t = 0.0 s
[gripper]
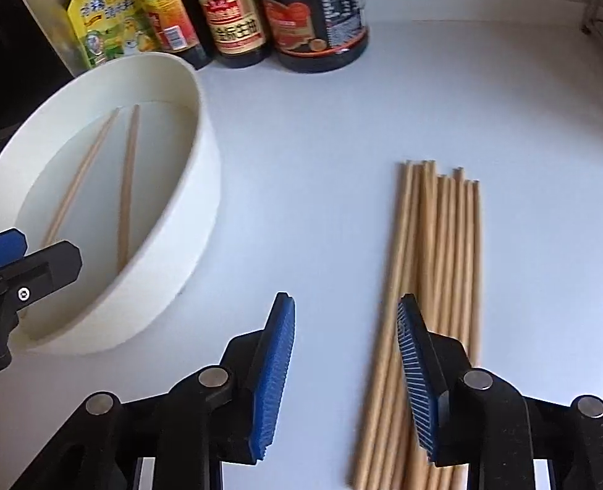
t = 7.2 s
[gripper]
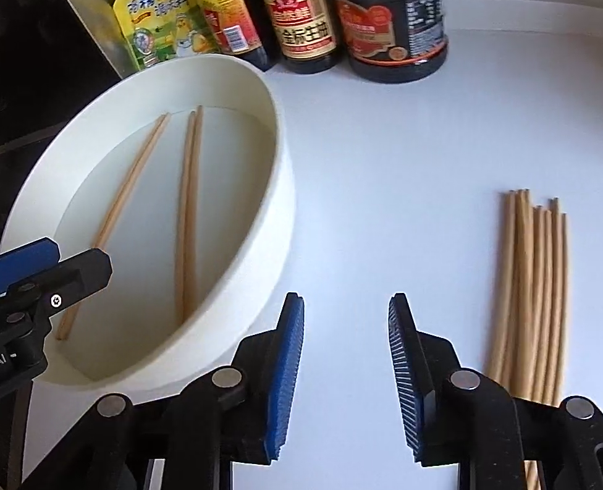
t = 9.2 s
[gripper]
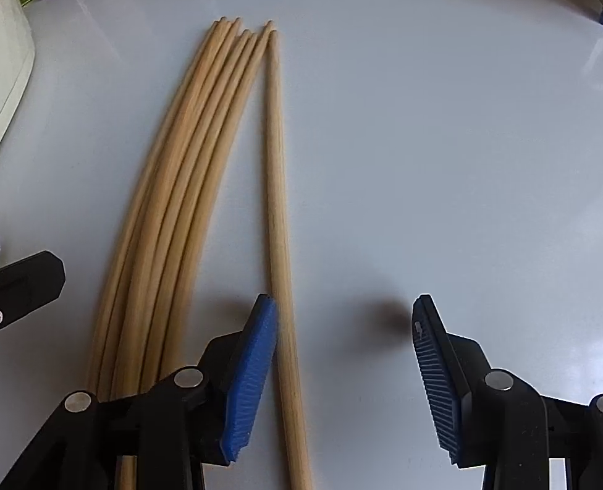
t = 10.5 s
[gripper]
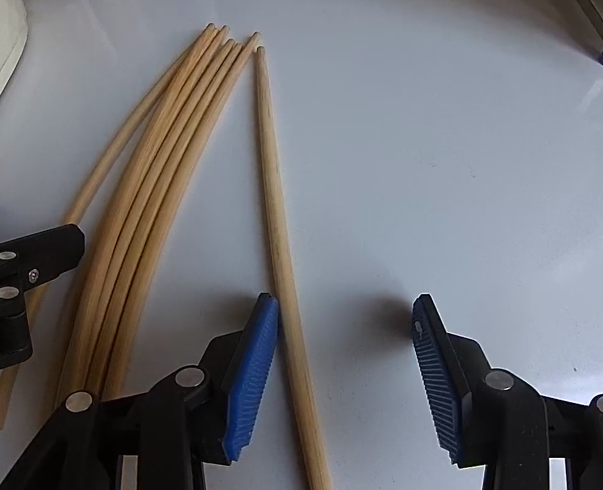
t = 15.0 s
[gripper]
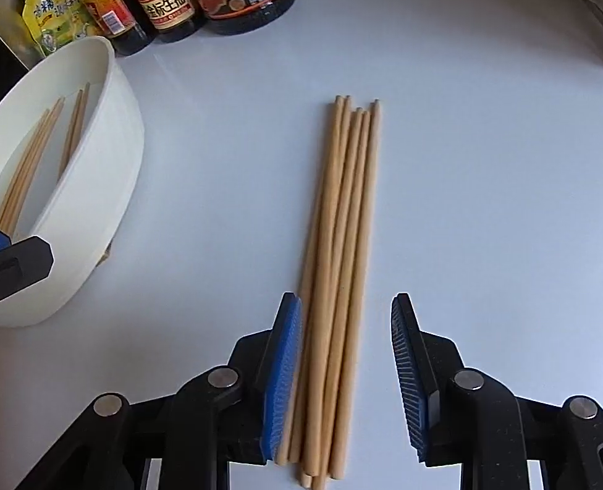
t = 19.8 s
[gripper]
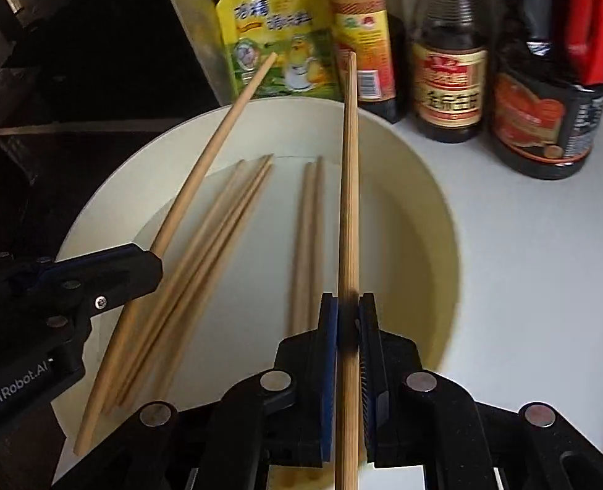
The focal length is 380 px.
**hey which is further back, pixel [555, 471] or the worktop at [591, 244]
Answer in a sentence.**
Comparing pixel [555, 471] with the worktop at [591, 244], the object at greater depth is the worktop at [591, 244].

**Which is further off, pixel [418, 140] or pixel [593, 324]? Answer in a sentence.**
Between pixel [418, 140] and pixel [593, 324], the object deeper in the scene is pixel [418, 140].

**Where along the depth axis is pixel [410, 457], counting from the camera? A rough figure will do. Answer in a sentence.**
Relative to the camera, pixel [410, 457] sits at a depth of 7cm.

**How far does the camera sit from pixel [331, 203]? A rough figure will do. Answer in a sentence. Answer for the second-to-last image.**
Measured from the camera, pixel [331, 203] is 22cm away.

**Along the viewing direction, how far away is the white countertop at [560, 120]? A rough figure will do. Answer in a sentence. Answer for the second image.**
The distance between the lens and the white countertop at [560, 120] is 25cm.

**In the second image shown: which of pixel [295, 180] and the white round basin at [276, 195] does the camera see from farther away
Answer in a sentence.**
Of pixel [295, 180] and the white round basin at [276, 195], the camera is farther from pixel [295, 180].

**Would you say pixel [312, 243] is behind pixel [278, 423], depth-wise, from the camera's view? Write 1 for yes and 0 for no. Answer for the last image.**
1

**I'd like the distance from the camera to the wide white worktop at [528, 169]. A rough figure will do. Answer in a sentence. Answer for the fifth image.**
The camera is separated from the wide white worktop at [528, 169] by 20cm.

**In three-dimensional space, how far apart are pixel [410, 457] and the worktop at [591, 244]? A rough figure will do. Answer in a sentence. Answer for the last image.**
Going straight from pixel [410, 457] to the worktop at [591, 244] covers 26cm.

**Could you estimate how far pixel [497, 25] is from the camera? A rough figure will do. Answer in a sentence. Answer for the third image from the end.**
Pixel [497, 25] has a depth from the camera of 18cm.

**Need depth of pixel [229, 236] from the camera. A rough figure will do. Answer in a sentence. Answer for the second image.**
The camera is separated from pixel [229, 236] by 27cm.

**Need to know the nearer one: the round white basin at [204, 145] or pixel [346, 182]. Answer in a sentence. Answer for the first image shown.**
Of the round white basin at [204, 145] and pixel [346, 182], the one in front from the camera's view is the round white basin at [204, 145].

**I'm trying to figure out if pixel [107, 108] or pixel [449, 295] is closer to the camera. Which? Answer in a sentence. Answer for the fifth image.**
Of pixel [107, 108] and pixel [449, 295], the one in front from the camera's view is pixel [449, 295].

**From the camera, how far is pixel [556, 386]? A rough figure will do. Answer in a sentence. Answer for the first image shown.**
The distance from the camera to pixel [556, 386] is 19cm.

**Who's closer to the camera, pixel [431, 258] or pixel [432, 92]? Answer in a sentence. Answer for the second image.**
Out of pixel [431, 258] and pixel [432, 92], closest to the camera is pixel [431, 258].

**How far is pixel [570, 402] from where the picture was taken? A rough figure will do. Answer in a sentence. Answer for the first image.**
The camera is separated from pixel [570, 402] by 18cm.

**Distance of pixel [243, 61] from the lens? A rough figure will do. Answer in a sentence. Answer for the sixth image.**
Pixel [243, 61] appears at a camera distance of 38cm.

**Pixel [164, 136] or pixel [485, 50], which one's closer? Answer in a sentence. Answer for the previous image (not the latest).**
Of pixel [485, 50] and pixel [164, 136], the camera is closer to pixel [485, 50].

